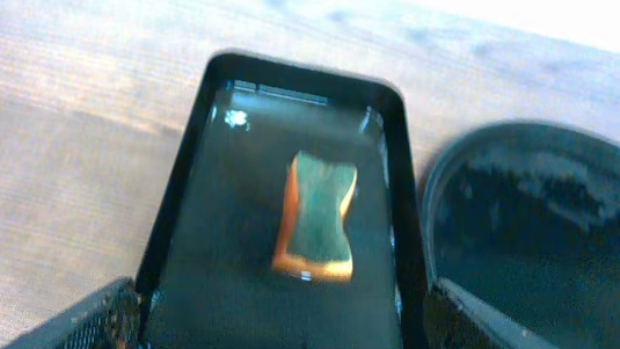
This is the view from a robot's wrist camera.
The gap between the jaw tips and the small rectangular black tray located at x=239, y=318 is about 17 cm.
